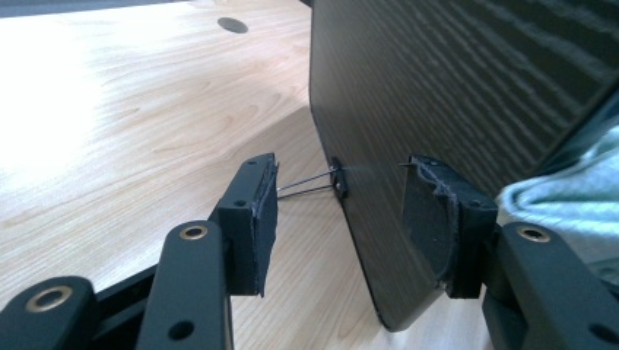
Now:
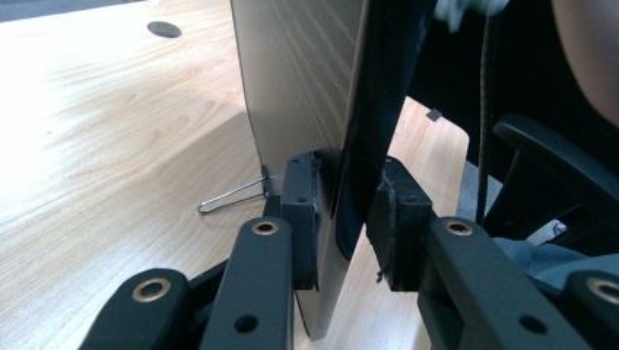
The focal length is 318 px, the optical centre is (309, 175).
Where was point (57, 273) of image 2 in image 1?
[147, 238]
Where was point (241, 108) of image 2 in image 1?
[305, 103]
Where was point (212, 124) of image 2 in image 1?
[280, 115]
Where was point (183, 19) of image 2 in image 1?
[249, 17]
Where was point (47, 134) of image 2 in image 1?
[135, 111]
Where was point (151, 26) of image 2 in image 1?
[220, 22]
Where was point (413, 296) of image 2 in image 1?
[479, 302]
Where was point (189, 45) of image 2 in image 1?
[255, 41]
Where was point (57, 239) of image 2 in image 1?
[146, 207]
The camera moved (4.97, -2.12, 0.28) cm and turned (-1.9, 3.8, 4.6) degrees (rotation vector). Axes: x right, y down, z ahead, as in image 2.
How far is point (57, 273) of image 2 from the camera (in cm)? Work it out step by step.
Same point in image 1: (147, 238)
Lens distortion: small
Without the rotation = (147, 238) rotated by (1.9, -3.8, -4.6) degrees = (126, 243)
Shift in x = 126 - 57 = 69 px
Pixels from centre = 126 - 309 = -183 px
Depth = (focal length × move right - pixels from centre × move ahead) / shift = (318 × 4.97 - (-183) × 0.28) / 69 = (1580.46 - (-51.24)) / 69 = 1631.7 / 69 = 23.6 cm
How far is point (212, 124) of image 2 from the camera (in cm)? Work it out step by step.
Same point in image 1: (280, 115)
Lens distortion: small
Without the rotation = (280, 115) rotated by (1.9, -3.8, -4.6) degrees = (253, 107)
Shift in x = 253 - 212 = 41 px
Pixels from centre = 253 - 309 = -56 px
Depth = (focal length × move right - pixels from centre × move ahead) / shift = (318 × 4.97 - (-56) × 0.28) / 41 = (1580.46 - (-15.68)) / 41 = 1596.14 / 41 = 38.9 cm
